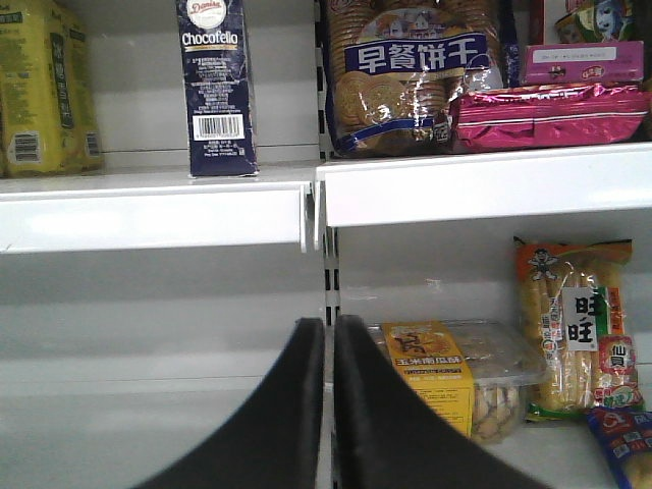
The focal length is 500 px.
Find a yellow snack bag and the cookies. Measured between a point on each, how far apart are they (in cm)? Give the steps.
Yellow snack bag: pixel (577, 327), depth ≈ 56.3 cm
Cookies: pixel (216, 88), depth ≈ 31.7 cm
Gap across the image ≈ 40.0 cm
Depth gap = 56.3 - 31.7 = 24.6 cm
Distance = sqrt(gap across the image^2 + depth gap^2) = sqrt(40.0^2 + 24.6^2) = 47.0 cm
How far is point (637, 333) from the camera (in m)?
0.632
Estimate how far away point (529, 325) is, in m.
0.581
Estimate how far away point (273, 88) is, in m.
0.600
